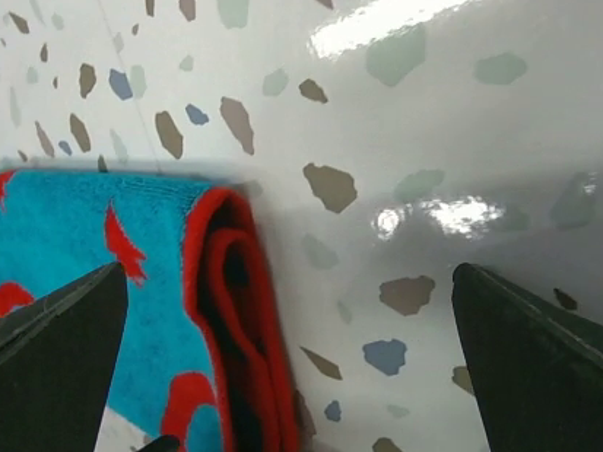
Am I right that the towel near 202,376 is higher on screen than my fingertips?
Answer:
No
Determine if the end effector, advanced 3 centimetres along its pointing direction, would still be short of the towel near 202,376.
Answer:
No
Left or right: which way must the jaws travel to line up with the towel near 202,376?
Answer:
left
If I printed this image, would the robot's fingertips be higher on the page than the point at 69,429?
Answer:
Yes
